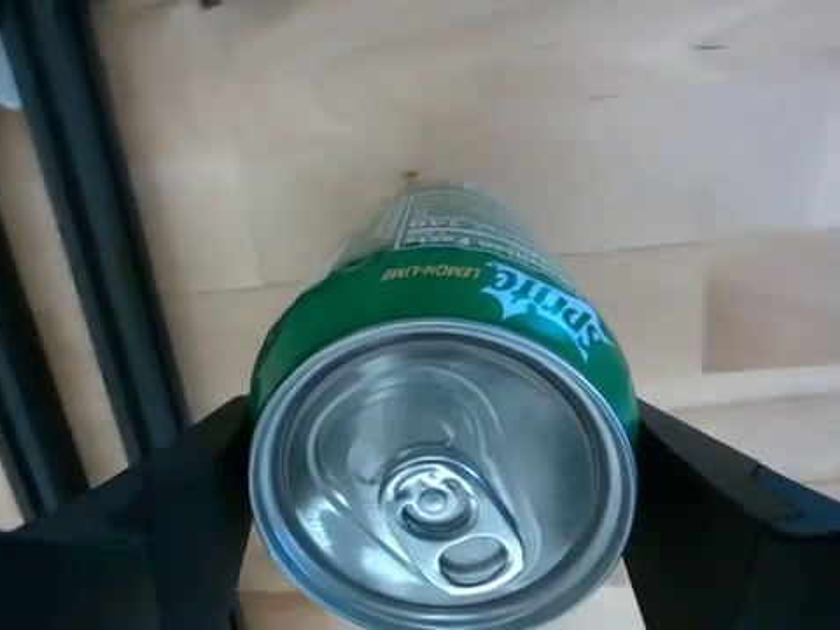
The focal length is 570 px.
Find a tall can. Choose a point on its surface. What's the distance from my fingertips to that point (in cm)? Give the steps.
Where the fingertips would meet: pixel (409, 420), depth ~ 11.0 cm
Tall can: pixel (443, 396), depth ~ 7.9 cm
Ahead = object depth - fingertip depth = 7.9 - 11.0 = -3.1 cm
Right of the fingertips ~ 0.2 cm
Down from the fingertips ~ -0.9 cm
Distance = sqrt(ahead**2 + right**2 + down**2) = sqrt((-3.1)**2 + 0.2**2 + (-0.9)**2) = 3.2 cm
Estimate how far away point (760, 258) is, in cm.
17.6
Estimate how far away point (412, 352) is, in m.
0.077
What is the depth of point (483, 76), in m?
0.169
